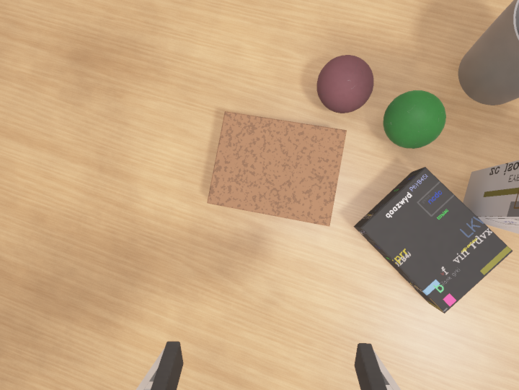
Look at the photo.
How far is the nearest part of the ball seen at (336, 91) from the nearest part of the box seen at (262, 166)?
1.4cm
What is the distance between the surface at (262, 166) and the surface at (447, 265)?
13.9cm
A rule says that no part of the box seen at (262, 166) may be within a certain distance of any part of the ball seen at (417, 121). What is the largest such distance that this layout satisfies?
2.7cm
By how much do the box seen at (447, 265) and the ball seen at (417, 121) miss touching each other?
1.5cm
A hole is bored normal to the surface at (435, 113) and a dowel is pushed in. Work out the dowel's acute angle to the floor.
69°
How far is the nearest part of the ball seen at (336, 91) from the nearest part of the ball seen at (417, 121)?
1.5cm
